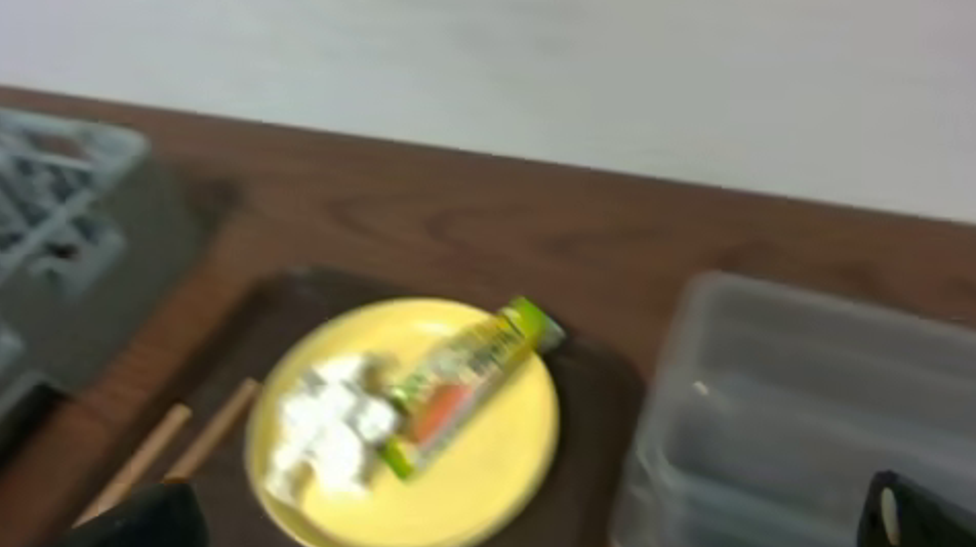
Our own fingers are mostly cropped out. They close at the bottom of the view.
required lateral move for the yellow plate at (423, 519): left
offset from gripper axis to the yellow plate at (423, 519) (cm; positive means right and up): -5.5, -20.1
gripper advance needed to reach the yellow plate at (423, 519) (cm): 21.5
